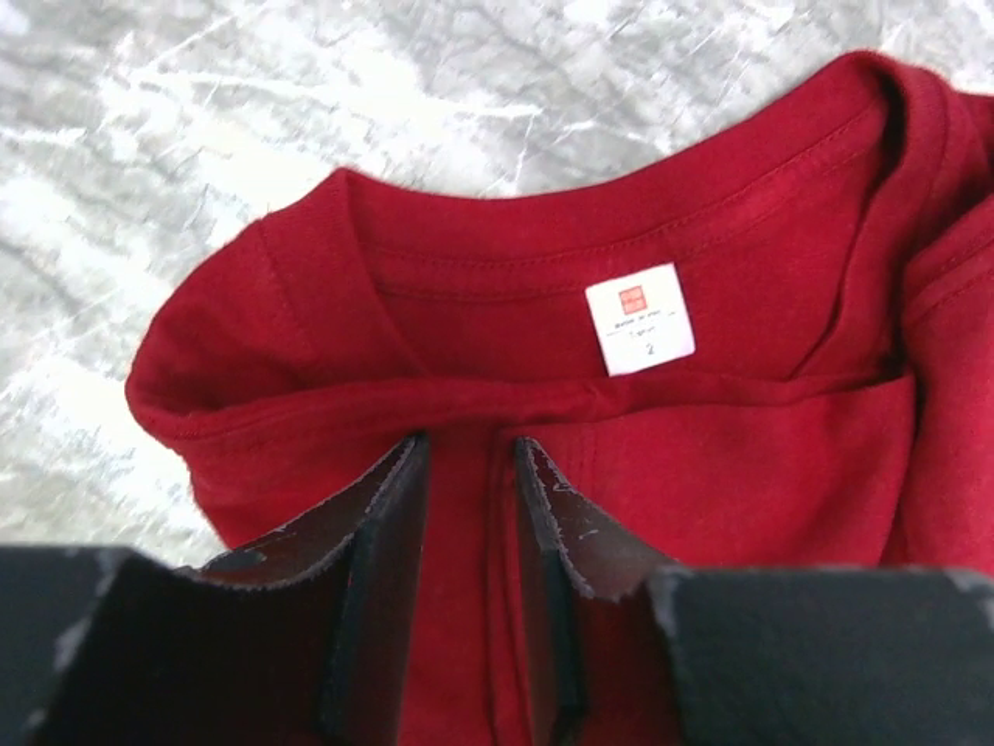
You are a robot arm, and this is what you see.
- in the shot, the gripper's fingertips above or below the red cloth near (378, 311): Below
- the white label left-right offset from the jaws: 4.5 centimetres to the right
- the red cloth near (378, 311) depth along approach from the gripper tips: 2.5 centimetres
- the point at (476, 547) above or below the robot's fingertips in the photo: Below
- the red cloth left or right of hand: Left
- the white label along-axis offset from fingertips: 4.0 centimetres
